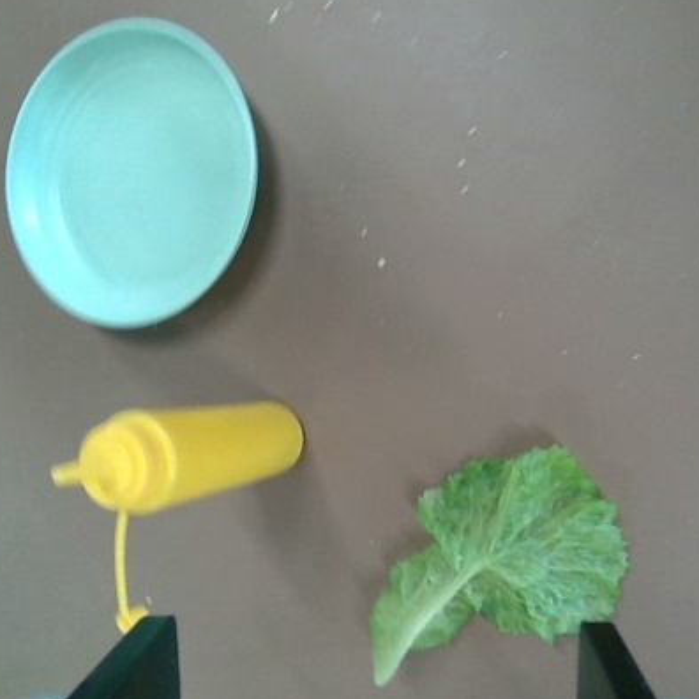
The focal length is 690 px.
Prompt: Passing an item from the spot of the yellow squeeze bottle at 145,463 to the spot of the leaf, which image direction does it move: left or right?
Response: right

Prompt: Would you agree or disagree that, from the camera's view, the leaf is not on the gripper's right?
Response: disagree

